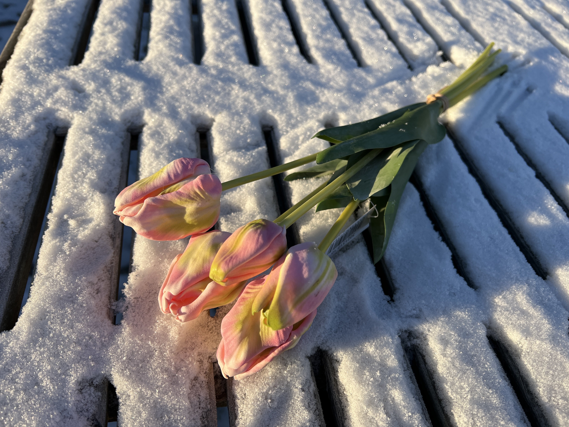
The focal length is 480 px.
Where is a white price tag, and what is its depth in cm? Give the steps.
Position in the image: (350, 232)
Endpoints: (326, 254), (375, 209)
Size in pixels = √((375 - 326)² + (254 - 209)²) = 67 px
Real size ≈ 6.5 cm
Depth = focal length × real size / size in pixels = 480 × 6.5 / 67 = 46.6 cm
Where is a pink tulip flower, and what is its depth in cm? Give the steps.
Position in the image: (172, 201)
Endpoints: (120, 217), (221, 186)
Size in pixels = √((221 - 120)² + (217 - 186)²) = 106 px
Real size ≈ 8.3 cm
Depth = focal length × real size / size in pixels = 480 × 8.3 / 106 = 37.6 cm
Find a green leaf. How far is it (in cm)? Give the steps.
Position in the image: (392, 134)
Endpoints: (316, 157), (437, 119)
Size in pixels = √((437 - 316)² + (157 - 119)²) = 127 px
Real size ≈ 13.1 cm
Depth = focal length × real size / size in pixels = 480 × 13.1 / 127 = 49.5 cm
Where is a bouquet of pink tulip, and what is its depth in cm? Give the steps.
Position in the image: (265, 239)
Endpoints: (163, 308), (504, 72)
Size in pixels = √((504 - 163)² + (308 - 72)²) = 415 px
Real size ≈ 32.2 cm
Depth = focal length × real size / size in pixels = 480 × 32.2 / 415 = 37.2 cm
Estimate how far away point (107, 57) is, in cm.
68.3
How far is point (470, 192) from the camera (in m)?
0.565
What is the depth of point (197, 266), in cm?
35.7
